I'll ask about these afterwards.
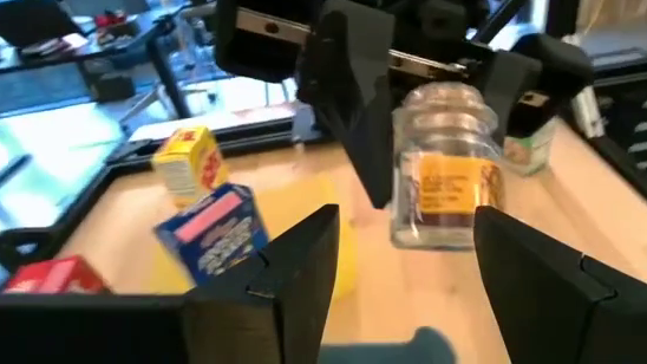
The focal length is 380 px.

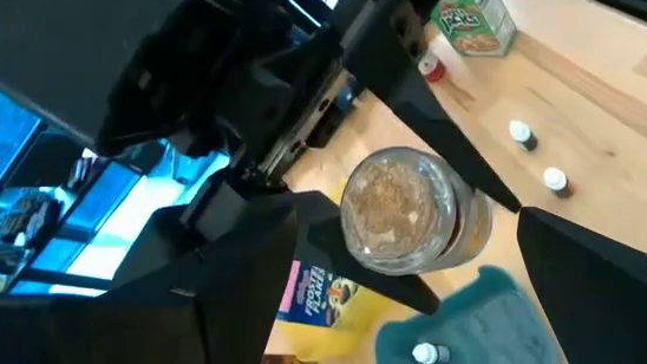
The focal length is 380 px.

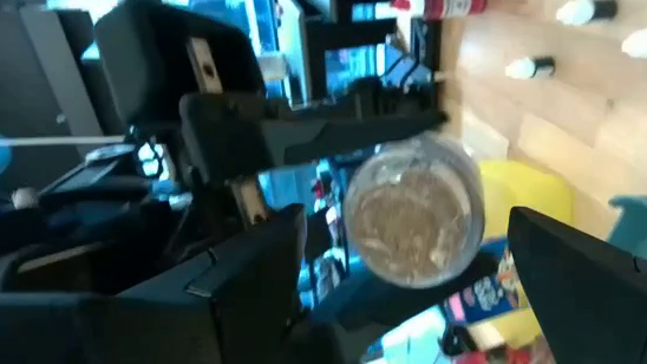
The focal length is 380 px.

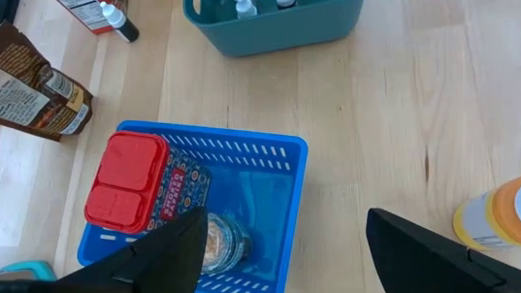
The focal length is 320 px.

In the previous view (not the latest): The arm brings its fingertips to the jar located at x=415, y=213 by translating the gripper 0.2 cm right, 0.7 cm up and 0.7 cm back.
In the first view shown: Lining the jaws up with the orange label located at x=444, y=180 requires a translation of 1.4 cm right and 0.5 cm up.
